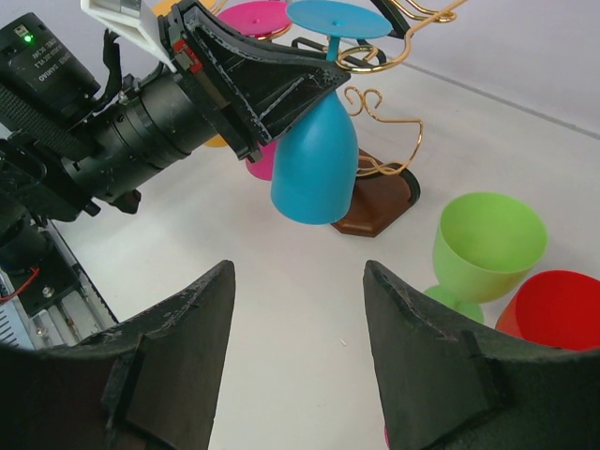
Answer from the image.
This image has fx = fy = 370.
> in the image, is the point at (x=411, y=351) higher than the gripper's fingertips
No.
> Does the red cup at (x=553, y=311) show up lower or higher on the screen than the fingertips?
In the shot, the red cup at (x=553, y=311) appears lower than the fingertips.
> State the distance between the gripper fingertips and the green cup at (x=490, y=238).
Looks like 0.26 metres.
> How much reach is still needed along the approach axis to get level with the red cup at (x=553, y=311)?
About 0.04 metres along the axis.
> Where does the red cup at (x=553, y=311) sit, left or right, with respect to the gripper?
Going by the photo, right.
